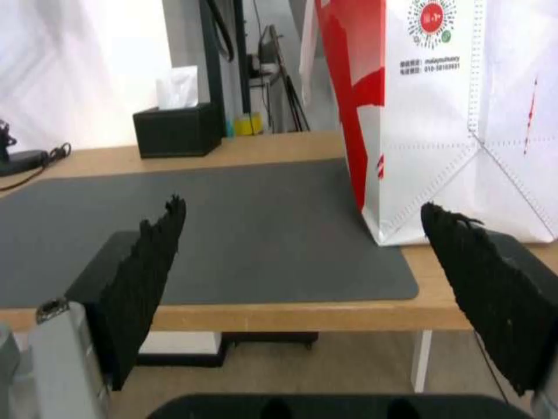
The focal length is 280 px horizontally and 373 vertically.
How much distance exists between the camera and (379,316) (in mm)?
297

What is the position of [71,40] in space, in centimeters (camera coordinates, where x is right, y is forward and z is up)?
(-66.1, 89.9, 40.9)

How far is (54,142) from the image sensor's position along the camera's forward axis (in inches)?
39.58

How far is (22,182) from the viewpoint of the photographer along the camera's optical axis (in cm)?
72.0

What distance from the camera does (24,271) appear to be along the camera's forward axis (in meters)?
0.400

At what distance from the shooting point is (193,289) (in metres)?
0.341

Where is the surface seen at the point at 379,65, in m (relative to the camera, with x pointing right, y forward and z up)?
(0.113, 0.318, 0.123)

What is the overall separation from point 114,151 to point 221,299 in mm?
787

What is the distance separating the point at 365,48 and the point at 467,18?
0.102m

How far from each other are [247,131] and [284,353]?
0.752m

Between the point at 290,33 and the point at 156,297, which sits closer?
the point at 156,297

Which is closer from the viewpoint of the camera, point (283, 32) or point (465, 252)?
point (465, 252)

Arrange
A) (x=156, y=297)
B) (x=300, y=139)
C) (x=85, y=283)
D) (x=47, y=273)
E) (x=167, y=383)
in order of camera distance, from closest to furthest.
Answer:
(x=85, y=283) < (x=156, y=297) < (x=47, y=273) < (x=300, y=139) < (x=167, y=383)

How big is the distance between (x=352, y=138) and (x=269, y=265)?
0.165m

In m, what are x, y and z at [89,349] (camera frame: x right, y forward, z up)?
(-0.047, 0.071, -0.026)

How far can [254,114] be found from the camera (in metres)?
1.163

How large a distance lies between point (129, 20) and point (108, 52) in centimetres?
11.0

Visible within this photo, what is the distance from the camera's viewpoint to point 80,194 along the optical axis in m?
0.615

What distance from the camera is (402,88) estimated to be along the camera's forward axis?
0.315 m

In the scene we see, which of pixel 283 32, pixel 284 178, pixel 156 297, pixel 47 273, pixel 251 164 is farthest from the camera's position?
pixel 283 32

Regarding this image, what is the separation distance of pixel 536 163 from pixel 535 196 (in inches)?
1.13

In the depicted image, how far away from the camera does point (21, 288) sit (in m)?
0.369

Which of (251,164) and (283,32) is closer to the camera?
(251,164)
